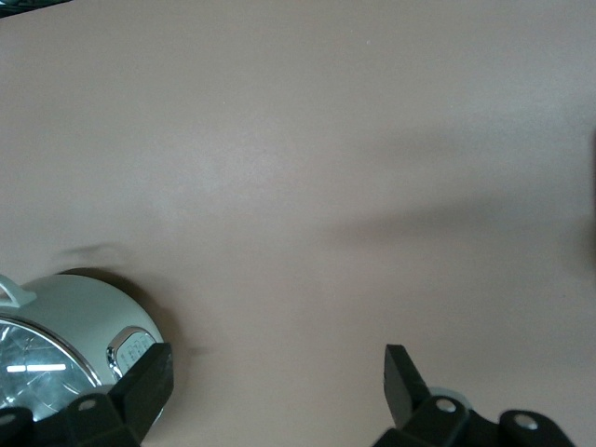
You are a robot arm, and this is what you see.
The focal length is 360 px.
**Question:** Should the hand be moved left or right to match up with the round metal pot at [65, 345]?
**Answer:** left

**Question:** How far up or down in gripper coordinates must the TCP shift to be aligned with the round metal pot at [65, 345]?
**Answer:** down 0.068 metres

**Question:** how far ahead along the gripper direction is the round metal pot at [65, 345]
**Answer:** 0.178 metres

